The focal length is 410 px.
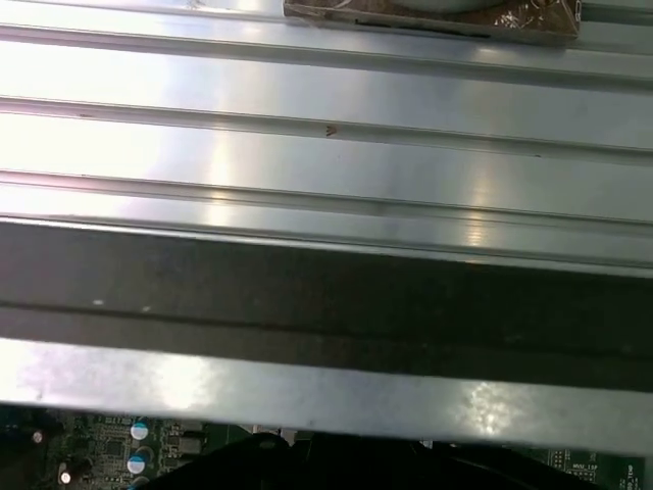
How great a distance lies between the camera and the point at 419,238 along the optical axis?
0.733 ft

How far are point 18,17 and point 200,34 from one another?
9.6 cm

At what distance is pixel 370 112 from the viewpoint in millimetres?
222

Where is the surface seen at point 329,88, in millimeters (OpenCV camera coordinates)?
(3, -88, 221)

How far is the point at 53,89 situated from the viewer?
21.5cm

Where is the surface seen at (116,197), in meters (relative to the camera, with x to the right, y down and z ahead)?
(-0.113, -0.028, 0.219)

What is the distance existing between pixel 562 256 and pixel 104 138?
25.9 centimetres

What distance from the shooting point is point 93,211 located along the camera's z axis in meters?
0.22

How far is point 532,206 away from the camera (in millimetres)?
221

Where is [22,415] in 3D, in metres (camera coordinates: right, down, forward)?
(-0.139, 0.077, 0.185)

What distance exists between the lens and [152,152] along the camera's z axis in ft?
0.72

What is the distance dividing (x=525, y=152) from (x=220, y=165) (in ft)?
0.55

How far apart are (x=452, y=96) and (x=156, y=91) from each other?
16.2 cm

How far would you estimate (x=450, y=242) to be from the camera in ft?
0.73

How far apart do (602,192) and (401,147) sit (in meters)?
0.11

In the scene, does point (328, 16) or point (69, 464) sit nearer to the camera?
point (69, 464)

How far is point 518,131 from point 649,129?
0.07 meters

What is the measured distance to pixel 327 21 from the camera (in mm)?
220

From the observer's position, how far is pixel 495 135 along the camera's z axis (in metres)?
0.22

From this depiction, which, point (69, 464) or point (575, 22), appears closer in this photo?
point (69, 464)
